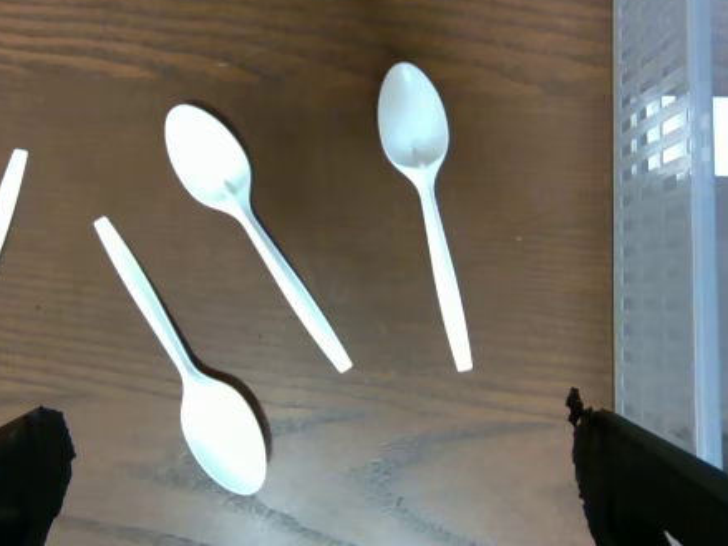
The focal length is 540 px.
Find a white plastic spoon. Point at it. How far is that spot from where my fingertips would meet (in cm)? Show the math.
Where the fingertips would meet: at (311, 439), depth ≈ 9.5 cm
White plastic spoon: at (413, 121), depth ≈ 29.4 cm
Ahead = object depth − fingertip depth = 29.4 − 9.5 = 19.9 cm
Right of the fingertips ≈ 5.4 cm
Down from the fingertips ≈ -10.3 cm
Total distance = √(ahead² + right² + down²) = √(19.9² + 5.4² + (-10.3)²) = 23.0 cm
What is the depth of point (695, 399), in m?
0.21
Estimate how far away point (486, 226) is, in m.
0.30
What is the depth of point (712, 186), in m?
0.21
